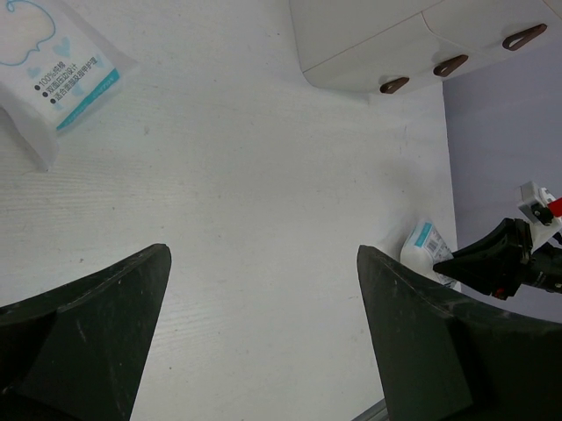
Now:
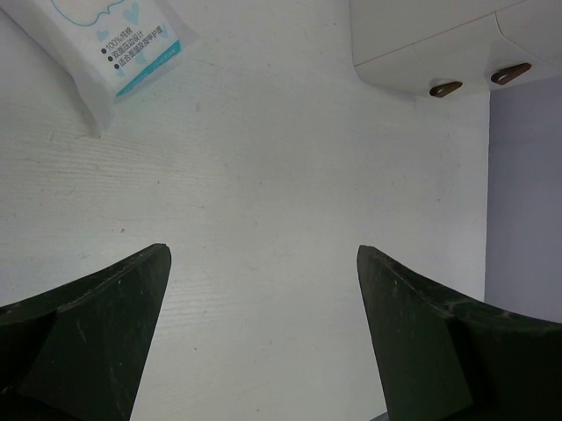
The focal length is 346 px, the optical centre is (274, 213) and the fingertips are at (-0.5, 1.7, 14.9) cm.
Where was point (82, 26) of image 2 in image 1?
[12, 65]
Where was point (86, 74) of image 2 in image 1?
[22, 112]
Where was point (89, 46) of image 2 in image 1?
[21, 84]
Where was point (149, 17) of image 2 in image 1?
[82, 50]
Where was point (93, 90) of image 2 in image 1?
[32, 127]
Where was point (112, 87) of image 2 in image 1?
[51, 121]
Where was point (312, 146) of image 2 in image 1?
[268, 155]
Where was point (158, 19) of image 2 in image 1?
[91, 50]
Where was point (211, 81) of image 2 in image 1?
[157, 103]
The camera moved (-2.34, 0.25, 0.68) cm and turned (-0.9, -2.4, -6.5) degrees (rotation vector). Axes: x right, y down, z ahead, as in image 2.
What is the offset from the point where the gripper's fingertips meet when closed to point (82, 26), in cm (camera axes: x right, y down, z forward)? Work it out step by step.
Same point in image 1: (12, 65)
Lens distortion: small
Without the rotation = (12, 65) rotated by (0.9, 2.4, 6.5) degrees = (50, 36)
Parallax in x = 50 - 82 = -32 px
Pixels from centre = 50 - 274 = -224 px
Depth = (focal length × move right - pixels from centre × move ahead) / parallax = (346 × (-2.34) - (-224) × 0.68) / (-32) = (-809.64 - (-152.32)) / (-32) = -657.32 / (-32) = 20.5 cm
Right of the camera ≈ -11.5 cm
Down from the camera ≈ -11.3 cm
Offset = (right, down, depth) - fingertips = (-11.5, -11.3, 20.5) - (-0.5, 1.7, 14.9) = (-11.0, -13.0, 5.6) cm
Is that point where the fingertips would close? no
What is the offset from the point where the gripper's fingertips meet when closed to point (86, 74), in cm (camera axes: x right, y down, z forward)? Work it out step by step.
Same point in image 1: (22, 112)
Lens distortion: small
Without the rotation = (22, 112) rotated by (0.9, 2.4, 6.5) degrees = (55, 83)
Parallax in x = 55 - 86 = -31 px
Pixels from centre = 55 - 274 = -219 px
Depth = (focal length × move right - pixels from centre × move ahead) / parallax = (346 × (-2.34) - (-219) × 0.68) / (-31) = (-809.64 - (-148.92)) / (-31) = -660.72 / (-31) = 21.3 cm
Right of the camera ≈ -11.7 cm
Down from the camera ≈ -8.7 cm
Offset = (right, down, depth) - fingertips = (-11.7, -8.7, 21.3) - (-0.5, 1.7, 14.9) = (-11.2, -10.4, 6.4) cm
Is that point where the fingertips would close? no
